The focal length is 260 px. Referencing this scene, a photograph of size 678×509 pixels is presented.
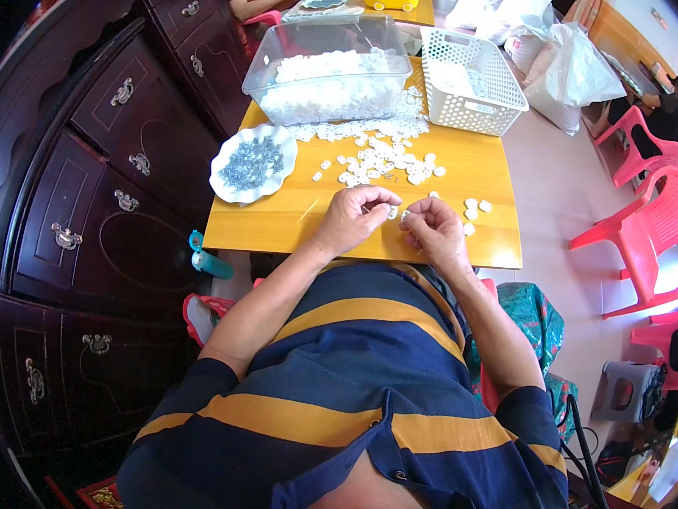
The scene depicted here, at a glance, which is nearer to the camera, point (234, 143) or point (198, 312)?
point (234, 143)

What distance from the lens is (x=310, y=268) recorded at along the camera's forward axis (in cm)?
34.8

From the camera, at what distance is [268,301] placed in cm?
34.5

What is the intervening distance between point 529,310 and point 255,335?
0.678m

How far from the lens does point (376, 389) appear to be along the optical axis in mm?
220

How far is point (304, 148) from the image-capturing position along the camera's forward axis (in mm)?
493

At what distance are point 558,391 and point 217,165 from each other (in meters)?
1.045

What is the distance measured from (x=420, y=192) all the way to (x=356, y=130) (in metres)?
0.185

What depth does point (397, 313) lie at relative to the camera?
31.5 cm

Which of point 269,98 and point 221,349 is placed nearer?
point 221,349

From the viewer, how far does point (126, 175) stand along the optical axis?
1.582 feet

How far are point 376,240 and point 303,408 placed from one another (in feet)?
0.968

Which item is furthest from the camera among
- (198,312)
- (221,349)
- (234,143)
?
(198,312)

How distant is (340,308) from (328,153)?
1.002ft

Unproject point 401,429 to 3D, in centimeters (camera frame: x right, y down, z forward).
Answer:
(5.0, 14.7, 17.9)

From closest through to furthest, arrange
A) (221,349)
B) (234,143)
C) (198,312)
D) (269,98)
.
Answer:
(221,349) < (269,98) < (234,143) < (198,312)

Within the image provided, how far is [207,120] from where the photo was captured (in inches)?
28.31

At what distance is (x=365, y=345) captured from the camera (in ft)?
0.896

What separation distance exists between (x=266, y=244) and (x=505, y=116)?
521mm

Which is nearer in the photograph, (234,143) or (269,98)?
(269,98)

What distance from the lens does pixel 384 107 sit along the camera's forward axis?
44.5 cm

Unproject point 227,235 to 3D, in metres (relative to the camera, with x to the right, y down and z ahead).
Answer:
(-0.208, -0.036, 0.455)

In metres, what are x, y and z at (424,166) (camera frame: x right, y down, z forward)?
(0.157, -0.163, 0.448)
